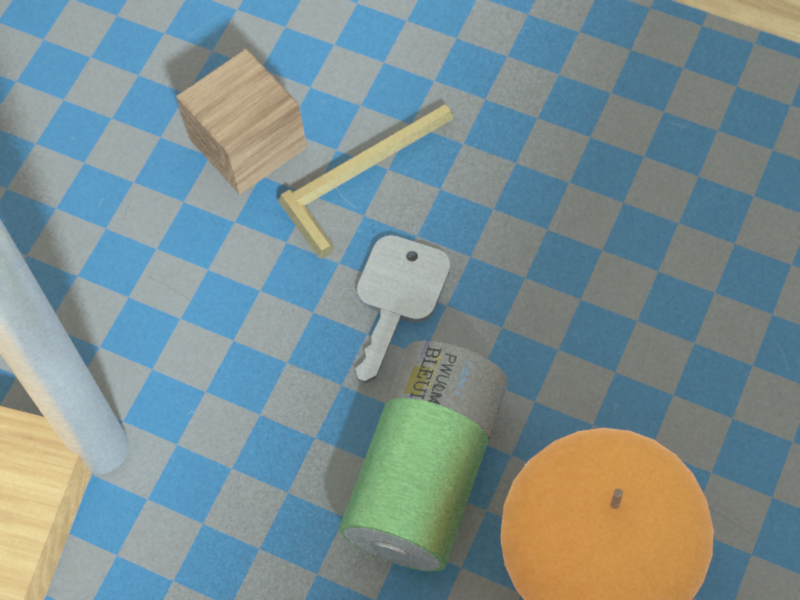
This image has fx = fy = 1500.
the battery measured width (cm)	3.2
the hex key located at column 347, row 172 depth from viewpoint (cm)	50.6
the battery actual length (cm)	6.6
